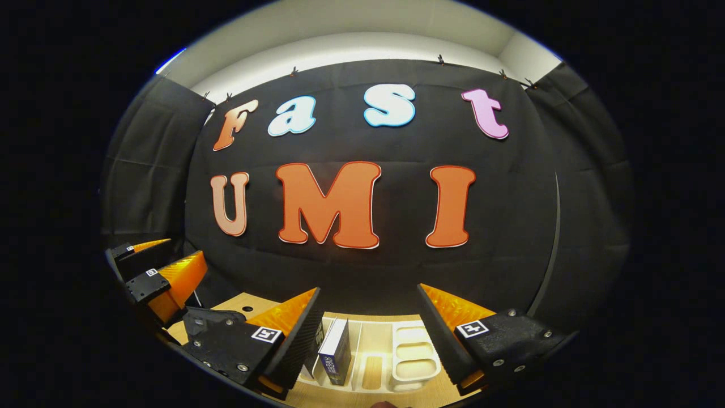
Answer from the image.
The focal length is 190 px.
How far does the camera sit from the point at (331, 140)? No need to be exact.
22 inches
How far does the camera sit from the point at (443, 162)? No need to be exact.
20 inches
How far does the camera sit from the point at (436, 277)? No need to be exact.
22 inches
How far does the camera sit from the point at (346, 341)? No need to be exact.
12 inches
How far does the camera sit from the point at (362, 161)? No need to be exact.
21 inches
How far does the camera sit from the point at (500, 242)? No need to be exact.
20 inches
